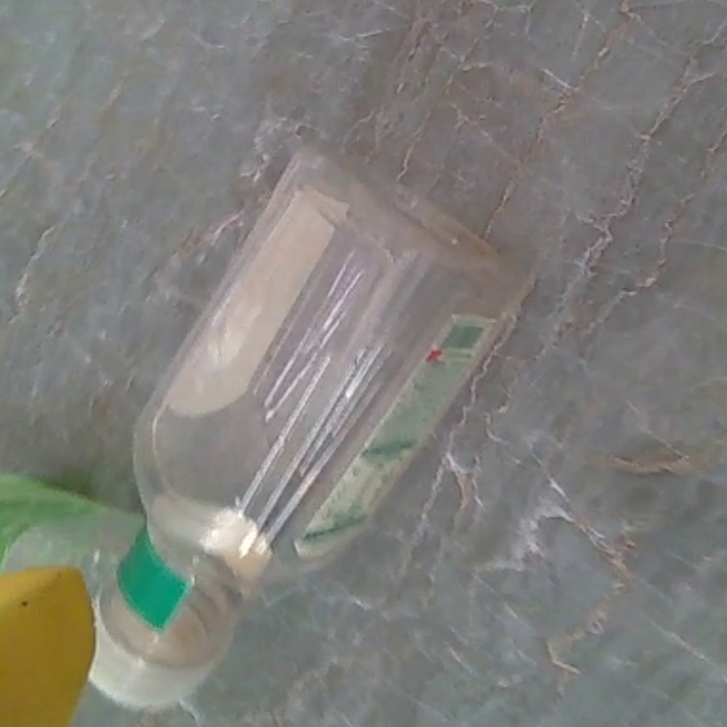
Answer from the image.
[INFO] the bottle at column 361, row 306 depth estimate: 16.9 cm
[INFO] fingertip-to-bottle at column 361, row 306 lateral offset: 2.3 cm left
